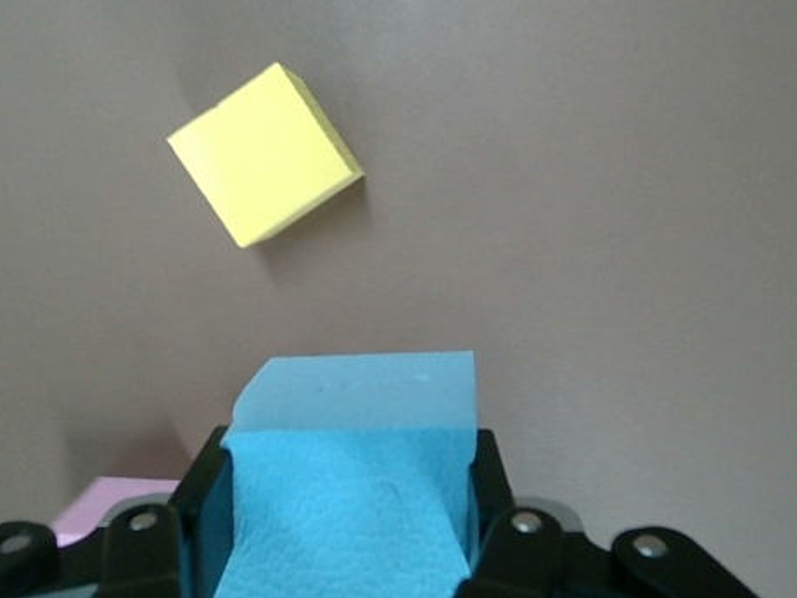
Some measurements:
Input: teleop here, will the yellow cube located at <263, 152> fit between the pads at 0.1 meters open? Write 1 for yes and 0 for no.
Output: 1
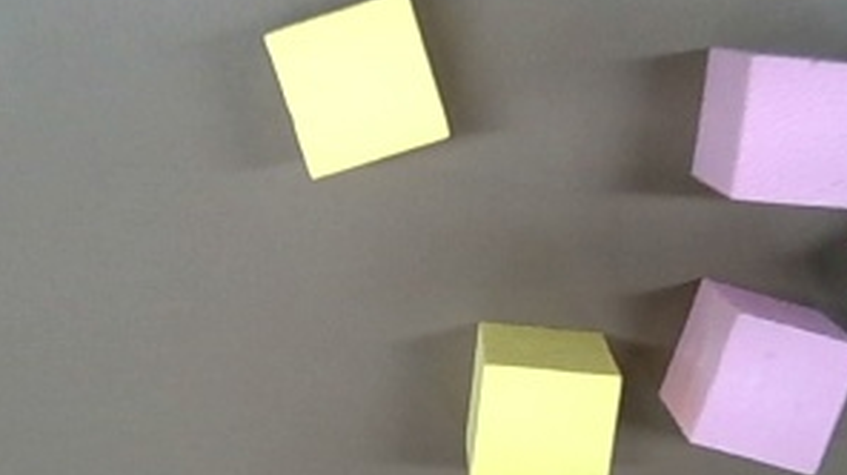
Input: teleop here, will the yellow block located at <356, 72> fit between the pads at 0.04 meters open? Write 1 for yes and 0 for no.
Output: 0
